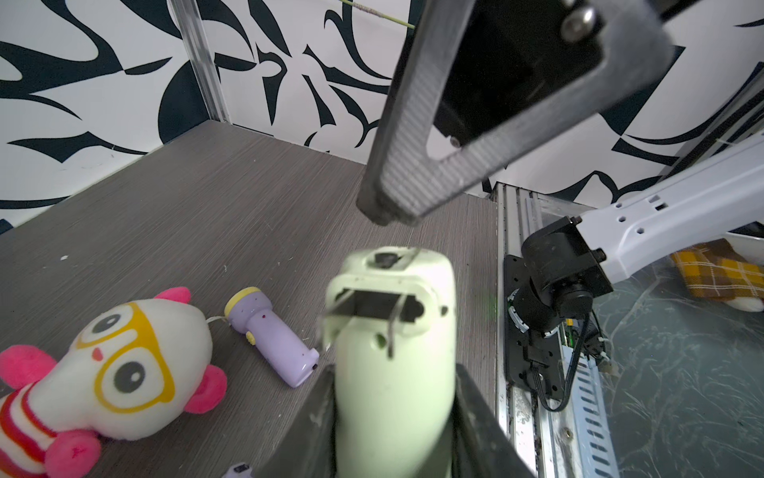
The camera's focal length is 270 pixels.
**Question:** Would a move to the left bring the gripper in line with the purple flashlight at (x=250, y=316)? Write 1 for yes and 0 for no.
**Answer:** 1

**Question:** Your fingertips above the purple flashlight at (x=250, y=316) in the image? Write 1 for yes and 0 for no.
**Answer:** 0

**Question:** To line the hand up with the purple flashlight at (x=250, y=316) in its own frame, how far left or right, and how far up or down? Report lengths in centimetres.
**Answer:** left: 16.1 centimetres, down: 13.6 centimetres

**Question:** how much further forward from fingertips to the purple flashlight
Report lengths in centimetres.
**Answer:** approximately 17.2 centimetres

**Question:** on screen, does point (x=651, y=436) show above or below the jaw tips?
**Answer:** below

